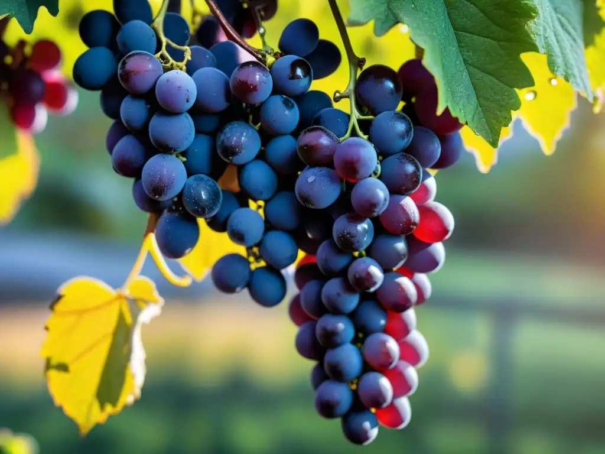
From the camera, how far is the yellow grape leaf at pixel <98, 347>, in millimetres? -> That's 419 mm.
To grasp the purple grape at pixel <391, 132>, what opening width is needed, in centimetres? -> 1.6 cm
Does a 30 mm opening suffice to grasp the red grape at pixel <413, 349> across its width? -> Yes.
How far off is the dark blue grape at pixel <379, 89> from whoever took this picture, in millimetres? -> It's about 323 mm away.
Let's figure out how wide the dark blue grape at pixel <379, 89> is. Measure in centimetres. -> About 1.7 cm across.
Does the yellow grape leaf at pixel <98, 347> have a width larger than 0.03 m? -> Yes.
